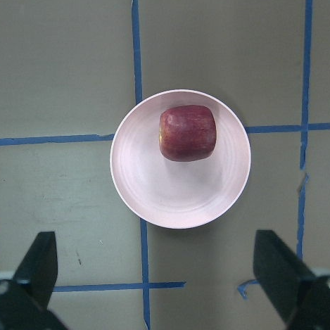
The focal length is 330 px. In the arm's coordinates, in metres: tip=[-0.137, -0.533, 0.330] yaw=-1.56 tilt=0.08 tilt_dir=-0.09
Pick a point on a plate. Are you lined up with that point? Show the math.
Plate: at (181, 200)
Spot straight below the gripper: (142, 158)
Error right in the picture: about 0.057 m
Error up in the picture: about -0.065 m
Picture right, in the arm's axes = (cos(yaw), sin(yaw)) = (cos(-1.56), sin(-1.56)) = (0.011, -1.000)
Picture up, in the arm's axes = (-sin(yaw), cos(yaw)) = (1.000, 0.011)
Move = error right * picture right + error up * picture up = 0.057 * (0.011, -1.000) + (-0.065) * (1.000, 0.011) = (-0.064, -0.058) m
New position = tip + move = (-0.137, -0.533) + (-0.064, -0.058) = (-0.201, -0.591) m
Length of the move = sqrt((-0.064)^2 + (-0.058)^2) = 0.086 m
Lined up (within 0.02 m)? 0.086 >= 0.02, so no
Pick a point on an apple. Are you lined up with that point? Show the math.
Apple: at (187, 133)
Spot straight below the gripper: (142, 158)
Error right in the picture: about 0.053 m
Error up in the picture: about 0.039 m
Picture right, in the arm's axes = (cos(yaw), sin(yaw)) = (cos(-1.56), sin(-1.56)) = (0.011, -1.000)
Picture up, in the arm's axes = (-sin(yaw), cos(yaw)) = (1.000, 0.011)
Move = error right * picture right + error up * picture up = 0.053 * (0.011, -1.000) + 0.039 * (1.000, 0.011) = (0.040, -0.053) m
New position = tip + move = (-0.137, -0.533) + (0.040, -0.053) = (-0.097, -0.586) m
Length of the move = sqrt(0.040^2 + (-0.053)^2) = 0.066 m
Lined up (within 0.02 m)? 0.066 >= 0.02, so no
